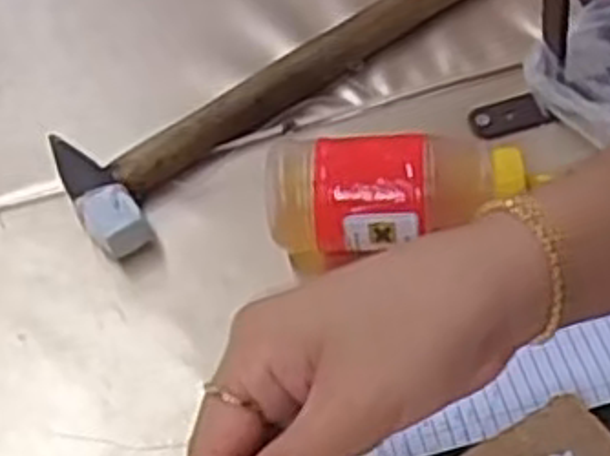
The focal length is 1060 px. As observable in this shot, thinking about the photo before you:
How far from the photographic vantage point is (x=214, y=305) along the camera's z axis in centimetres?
47.8

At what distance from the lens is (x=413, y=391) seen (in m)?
0.316

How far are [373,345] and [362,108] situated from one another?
0.800 feet

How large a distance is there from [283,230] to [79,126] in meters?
0.150

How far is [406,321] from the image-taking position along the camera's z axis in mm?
314

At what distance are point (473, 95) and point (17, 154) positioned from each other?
235mm

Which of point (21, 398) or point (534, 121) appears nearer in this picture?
point (21, 398)

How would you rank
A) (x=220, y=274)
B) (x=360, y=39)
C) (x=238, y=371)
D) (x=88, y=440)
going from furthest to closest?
1. (x=360, y=39)
2. (x=220, y=274)
3. (x=88, y=440)
4. (x=238, y=371)

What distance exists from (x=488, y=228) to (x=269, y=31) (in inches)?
11.16

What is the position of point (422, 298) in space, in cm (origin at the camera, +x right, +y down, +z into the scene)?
(3.5, 2.1, 31.6)

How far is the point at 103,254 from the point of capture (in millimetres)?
494

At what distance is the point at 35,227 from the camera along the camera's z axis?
517mm

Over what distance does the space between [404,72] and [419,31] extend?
2.9cm

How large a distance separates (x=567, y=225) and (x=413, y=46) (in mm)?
246

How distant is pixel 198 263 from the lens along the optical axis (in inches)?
19.38

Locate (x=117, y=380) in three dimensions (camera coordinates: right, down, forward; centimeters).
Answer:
(-7.9, 6.4, 45.5)

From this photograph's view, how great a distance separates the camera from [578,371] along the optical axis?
42.8 cm

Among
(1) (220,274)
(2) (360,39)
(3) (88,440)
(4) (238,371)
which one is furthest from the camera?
(2) (360,39)

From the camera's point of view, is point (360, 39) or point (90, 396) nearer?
point (90, 396)

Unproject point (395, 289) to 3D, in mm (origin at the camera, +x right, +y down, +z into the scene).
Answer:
(27, 18, 319)

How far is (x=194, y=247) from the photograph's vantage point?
0.498 meters

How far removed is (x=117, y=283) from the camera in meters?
0.489

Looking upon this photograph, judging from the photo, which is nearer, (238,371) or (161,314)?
(238,371)
